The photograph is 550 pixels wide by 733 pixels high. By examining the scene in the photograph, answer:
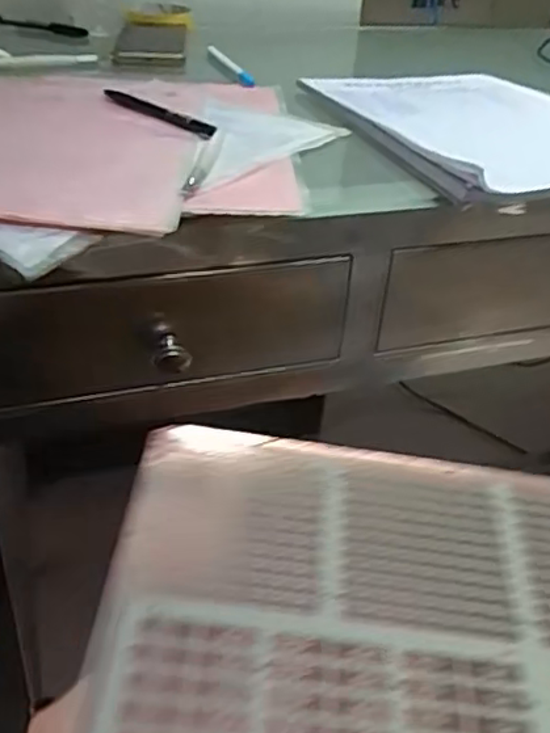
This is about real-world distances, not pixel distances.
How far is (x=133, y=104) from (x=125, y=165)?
0.435 ft

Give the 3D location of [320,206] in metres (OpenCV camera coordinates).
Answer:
(0.029, -0.103, 0.465)

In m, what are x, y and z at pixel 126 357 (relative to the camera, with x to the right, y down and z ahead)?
(-0.099, -0.006, 0.490)

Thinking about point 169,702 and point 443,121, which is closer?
point 169,702

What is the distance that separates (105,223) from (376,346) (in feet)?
0.772

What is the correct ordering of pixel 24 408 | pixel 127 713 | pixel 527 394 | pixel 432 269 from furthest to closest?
pixel 527 394 → pixel 432 269 → pixel 24 408 → pixel 127 713

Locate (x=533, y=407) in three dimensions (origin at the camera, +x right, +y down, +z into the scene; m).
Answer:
(0.554, 0.086, 1.583)

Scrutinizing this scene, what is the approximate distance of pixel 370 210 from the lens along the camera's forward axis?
47.7 cm

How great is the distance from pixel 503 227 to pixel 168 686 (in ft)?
1.206

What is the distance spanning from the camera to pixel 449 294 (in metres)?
0.538

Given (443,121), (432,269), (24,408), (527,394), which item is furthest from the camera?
(527,394)

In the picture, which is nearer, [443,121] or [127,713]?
[127,713]

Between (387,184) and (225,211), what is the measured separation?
0.411ft

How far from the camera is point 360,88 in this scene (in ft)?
2.257

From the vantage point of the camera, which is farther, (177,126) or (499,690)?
(177,126)

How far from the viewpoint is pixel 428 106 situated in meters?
0.691

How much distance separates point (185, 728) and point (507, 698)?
13.8 centimetres

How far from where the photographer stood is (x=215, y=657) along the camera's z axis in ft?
1.063

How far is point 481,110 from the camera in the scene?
68.0cm

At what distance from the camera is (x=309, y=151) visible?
0.536 m

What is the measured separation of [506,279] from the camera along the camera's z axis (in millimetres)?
538

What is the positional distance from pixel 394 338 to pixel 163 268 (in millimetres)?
192

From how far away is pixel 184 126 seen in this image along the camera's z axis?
54.4 cm
